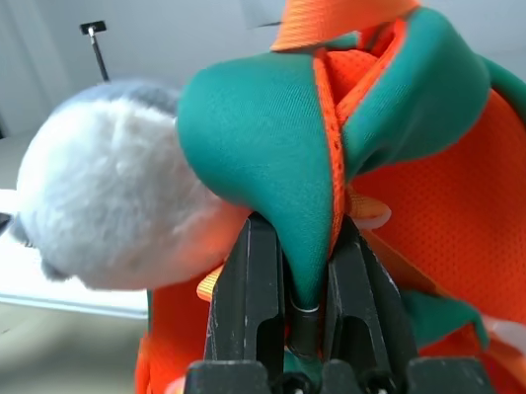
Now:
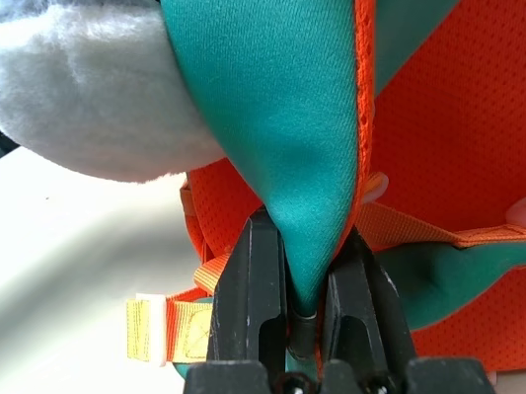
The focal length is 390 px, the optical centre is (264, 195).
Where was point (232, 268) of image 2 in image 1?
on the gripper
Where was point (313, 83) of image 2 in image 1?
moved
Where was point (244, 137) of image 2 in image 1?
moved
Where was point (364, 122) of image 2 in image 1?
moved
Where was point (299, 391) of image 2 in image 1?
on the gripper
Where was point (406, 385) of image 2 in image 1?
on the gripper
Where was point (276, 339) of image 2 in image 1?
on the gripper
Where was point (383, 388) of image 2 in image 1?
on the gripper
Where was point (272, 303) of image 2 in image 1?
on the gripper
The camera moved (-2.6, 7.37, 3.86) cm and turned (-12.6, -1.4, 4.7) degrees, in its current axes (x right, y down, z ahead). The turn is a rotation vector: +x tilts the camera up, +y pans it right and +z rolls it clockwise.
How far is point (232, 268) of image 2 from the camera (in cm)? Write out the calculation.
Same point in image 1: it moves with the camera, so can't triangulate
Depth by eye ≈ 9.3 cm
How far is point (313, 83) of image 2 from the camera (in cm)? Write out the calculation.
Same point in image 1: it moved, so can't triangulate
Depth by eye ≈ 8.2 cm
